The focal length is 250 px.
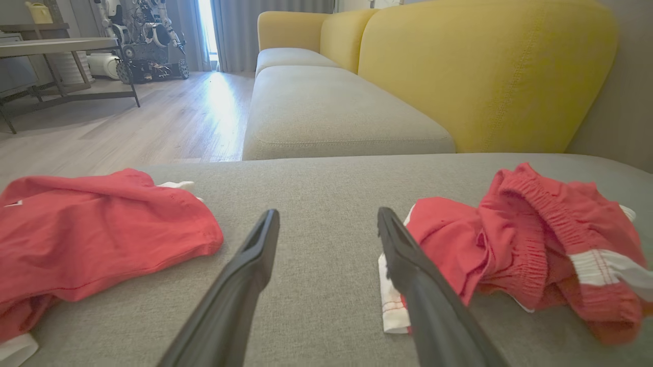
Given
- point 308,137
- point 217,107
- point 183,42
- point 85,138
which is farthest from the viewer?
point 183,42

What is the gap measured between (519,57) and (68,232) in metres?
0.804

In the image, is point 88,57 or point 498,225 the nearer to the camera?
point 498,225

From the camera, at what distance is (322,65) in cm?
161.6

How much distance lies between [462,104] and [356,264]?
661mm

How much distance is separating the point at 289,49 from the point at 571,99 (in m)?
2.327

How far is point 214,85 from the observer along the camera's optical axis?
2.567 m

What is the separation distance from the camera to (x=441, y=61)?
76.7 centimetres

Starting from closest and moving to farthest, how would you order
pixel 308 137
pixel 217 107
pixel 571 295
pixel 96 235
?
pixel 571 295 < pixel 96 235 < pixel 308 137 < pixel 217 107

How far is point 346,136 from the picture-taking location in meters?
0.609

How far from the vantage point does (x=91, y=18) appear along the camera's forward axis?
2.601 metres

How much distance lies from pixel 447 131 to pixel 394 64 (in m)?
0.519

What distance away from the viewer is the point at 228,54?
10.526 ft

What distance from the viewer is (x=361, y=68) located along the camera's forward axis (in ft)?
4.748

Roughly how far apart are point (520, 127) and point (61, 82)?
3.147 metres

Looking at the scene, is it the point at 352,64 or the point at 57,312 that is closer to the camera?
the point at 57,312

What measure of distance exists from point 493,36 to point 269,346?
2.575 feet

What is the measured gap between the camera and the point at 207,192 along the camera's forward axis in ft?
1.050

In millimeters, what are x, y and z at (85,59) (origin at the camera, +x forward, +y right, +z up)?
(2374, -2417, 1354)

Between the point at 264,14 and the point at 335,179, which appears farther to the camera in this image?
the point at 264,14

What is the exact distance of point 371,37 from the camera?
130.2 centimetres

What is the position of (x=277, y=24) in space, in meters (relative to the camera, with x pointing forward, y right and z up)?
(2.448, -0.476, 1.692)

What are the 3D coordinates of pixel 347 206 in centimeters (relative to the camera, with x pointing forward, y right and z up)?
(29.7, 2.6, -1.4)
